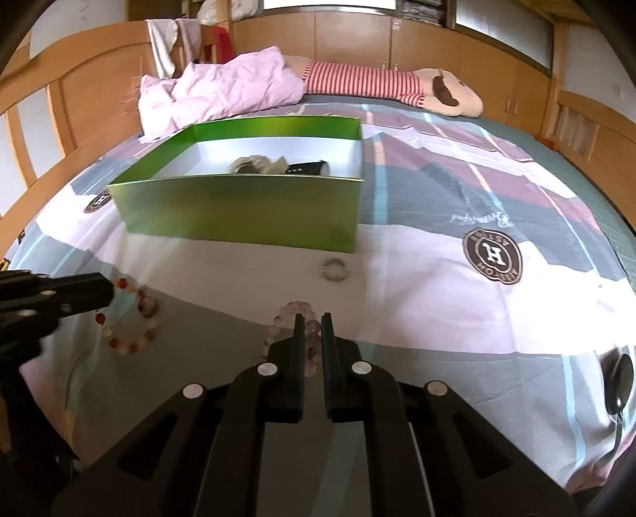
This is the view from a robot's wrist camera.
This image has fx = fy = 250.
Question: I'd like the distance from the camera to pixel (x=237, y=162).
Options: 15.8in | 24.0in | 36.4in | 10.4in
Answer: 10.4in

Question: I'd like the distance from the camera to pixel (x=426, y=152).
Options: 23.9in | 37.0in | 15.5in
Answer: 15.5in

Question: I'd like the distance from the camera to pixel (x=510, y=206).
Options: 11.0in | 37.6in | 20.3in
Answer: 11.0in

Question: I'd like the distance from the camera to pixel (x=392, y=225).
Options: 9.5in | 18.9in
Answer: 9.5in

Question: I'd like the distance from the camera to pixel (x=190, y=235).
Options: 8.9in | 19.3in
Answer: 8.9in

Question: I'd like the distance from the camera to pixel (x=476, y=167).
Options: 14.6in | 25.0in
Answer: 14.6in

